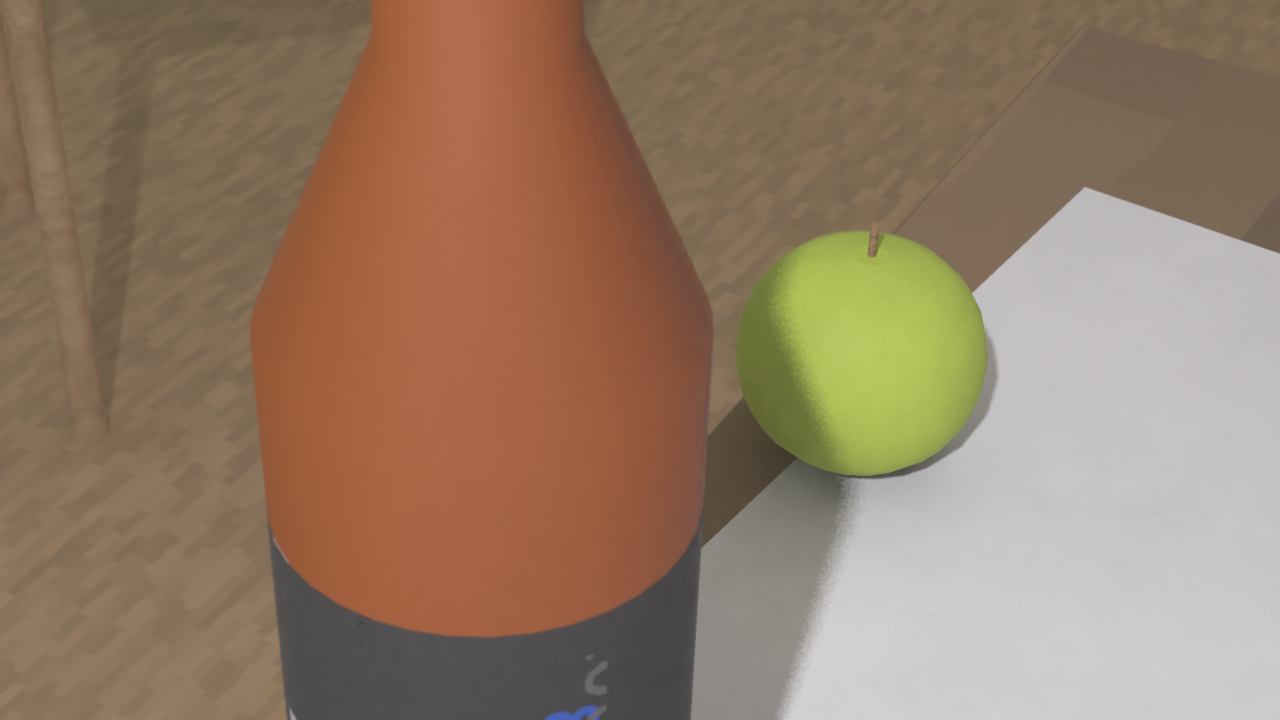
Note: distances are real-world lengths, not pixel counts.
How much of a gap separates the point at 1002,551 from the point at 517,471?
0.979ft

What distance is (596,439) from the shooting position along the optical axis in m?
0.310

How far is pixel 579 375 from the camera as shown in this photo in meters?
0.307

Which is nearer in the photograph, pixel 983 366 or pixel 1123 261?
pixel 983 366

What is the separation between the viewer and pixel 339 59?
2254 millimetres

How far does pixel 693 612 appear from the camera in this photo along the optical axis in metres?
0.362

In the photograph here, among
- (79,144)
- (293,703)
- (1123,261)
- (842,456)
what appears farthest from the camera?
(79,144)

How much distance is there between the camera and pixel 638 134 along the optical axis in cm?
213.5

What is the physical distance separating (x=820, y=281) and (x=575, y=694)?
25.3 cm

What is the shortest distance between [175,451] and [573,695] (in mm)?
1390

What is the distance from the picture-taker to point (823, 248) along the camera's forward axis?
0.584 m

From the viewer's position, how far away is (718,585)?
1.846ft

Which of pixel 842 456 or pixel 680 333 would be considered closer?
pixel 680 333

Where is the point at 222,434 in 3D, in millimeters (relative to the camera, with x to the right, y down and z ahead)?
(-347, 62, 1699)

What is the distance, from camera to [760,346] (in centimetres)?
57.8

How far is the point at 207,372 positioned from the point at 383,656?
1.475 m

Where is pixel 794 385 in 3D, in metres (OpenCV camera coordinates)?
(0.043, 0.007, 0.569)

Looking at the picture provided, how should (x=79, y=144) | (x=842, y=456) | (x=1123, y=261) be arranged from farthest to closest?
(x=79, y=144), (x=1123, y=261), (x=842, y=456)

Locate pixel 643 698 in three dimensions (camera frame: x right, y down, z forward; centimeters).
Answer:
(0.1, 5.8, 35.1)

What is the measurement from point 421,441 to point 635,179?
52 mm

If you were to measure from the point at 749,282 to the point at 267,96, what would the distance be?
0.605 metres

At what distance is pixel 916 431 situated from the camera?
1.874ft
